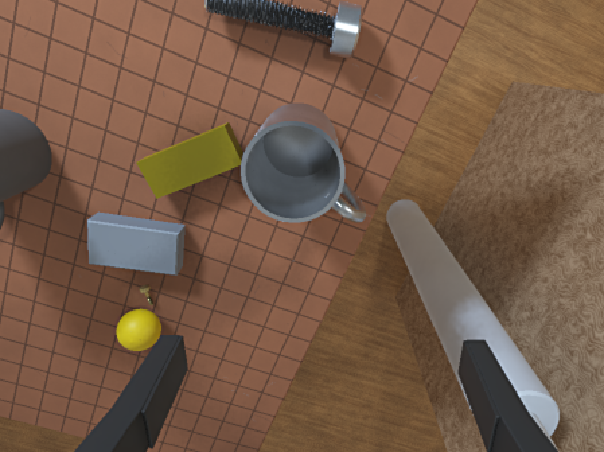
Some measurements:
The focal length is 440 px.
- How far must the jaws travel forward to reach the level of the bolt @ 289,16?
- About 9.9 in.
- Checking alignment with the bolt @ 289,16: does the arm go left or right?
- Should be left.
- How far are the pincers' tips from the block @ 191,160?
- It measures 10.8 in.
- Give the along-axis distance from the fingertip plane to the bolt @ 147,293.
- About 10.1 in along the axis.
- What's the spacing between the jaw tips and the block @ 136,244?
- It measures 12.1 in.
- What is the projected distance from the fingertips to the ball @ 139,330 along the approach direction?
- The ball @ 139,330: 8.9 in.
- Compute the up-down displacement of the bolt @ 289,16 from the gripper's pointing axis in the gripper frame.
- 4.0 in up.
- Am I to the right of the bolt @ 147,293, meaning I should slide left? (Y/N)
- Y.
